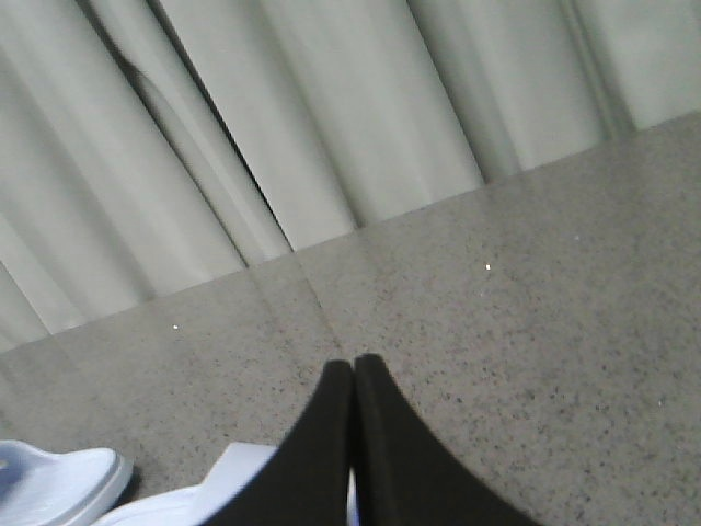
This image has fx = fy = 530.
How far does the arm still need to advance before the fingertips are even with the slipper seen at (47,488)? Measure in millimeters. Answer in JSON.
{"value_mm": 232}

Self-check: in my camera frame, up or down to aim at the slipper seen at (47,488)? Answer in JSON.
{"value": "down"}

Figure out whether the slipper seen at (47,488) lies left or right of the hand. Answer in JSON.
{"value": "left"}

